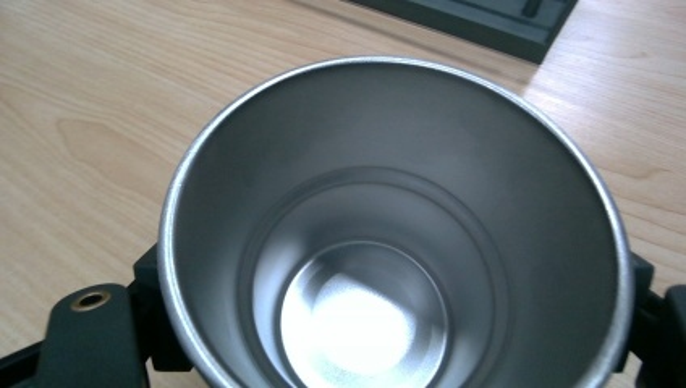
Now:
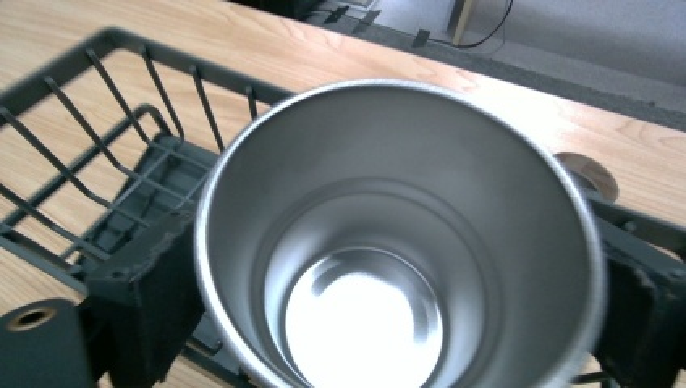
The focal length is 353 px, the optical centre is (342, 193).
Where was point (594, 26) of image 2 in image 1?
out of view
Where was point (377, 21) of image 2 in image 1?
out of view
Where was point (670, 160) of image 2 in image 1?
out of view
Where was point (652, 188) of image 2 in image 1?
out of view
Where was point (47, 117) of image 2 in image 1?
out of view
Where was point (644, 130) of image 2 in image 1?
out of view
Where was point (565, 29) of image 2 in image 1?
out of view
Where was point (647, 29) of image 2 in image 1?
out of view
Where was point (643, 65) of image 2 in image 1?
out of view
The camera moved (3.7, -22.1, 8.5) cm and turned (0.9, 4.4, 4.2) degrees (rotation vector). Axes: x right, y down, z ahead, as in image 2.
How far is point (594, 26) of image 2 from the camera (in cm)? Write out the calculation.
In image 1: out of view, so can't triangulate
Depth ≈ 153.7 cm
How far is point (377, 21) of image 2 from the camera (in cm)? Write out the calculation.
In image 1: out of view, so can't triangulate
Depth ≈ 152.6 cm
